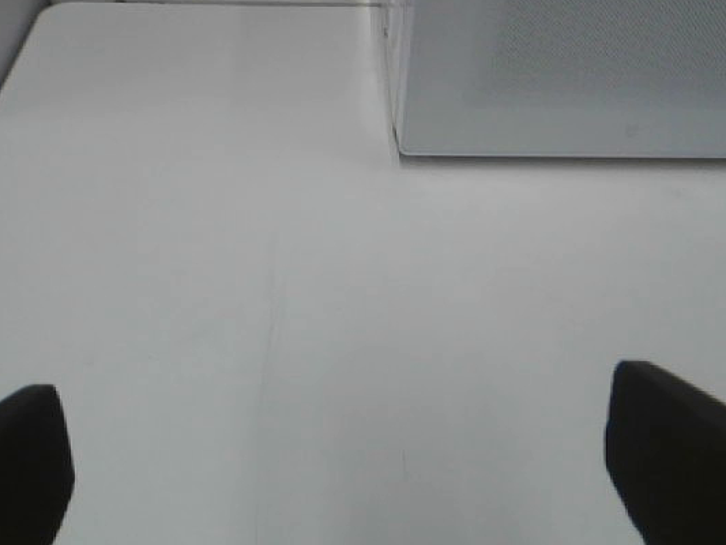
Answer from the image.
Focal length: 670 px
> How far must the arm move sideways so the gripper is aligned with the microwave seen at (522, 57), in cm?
That's 13.5 cm to the right.
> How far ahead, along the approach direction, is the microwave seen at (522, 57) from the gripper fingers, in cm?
Approx. 40.1 cm.
